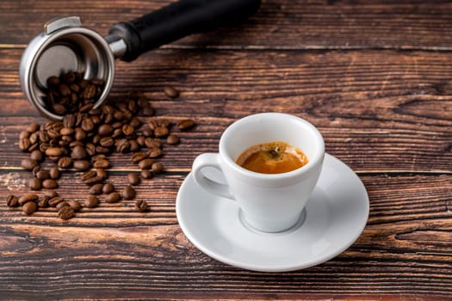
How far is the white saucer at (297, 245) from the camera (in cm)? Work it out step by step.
Endpoints: (180, 227), (369, 199)
True size ~ 12.9 cm
Size in pixels = sqrt((369 - 180)**2 + (227 - 199)**2) = 191 px
Focal length ~ 1220 px
Distance = focal length * true size / size in pixels = 1220 * 12.9 / 191 = 82.4 cm
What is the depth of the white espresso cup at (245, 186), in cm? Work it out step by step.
Endpoints: (224, 129), (308, 198)
True size ~ 7.3 cm
Size in pixels = sqrt((308 - 224)**2 + (198 - 129)**2) = 109 px
Distance = focal length * true size / size in pixels = 1220 * 7.3 / 109 = 81.7 cm
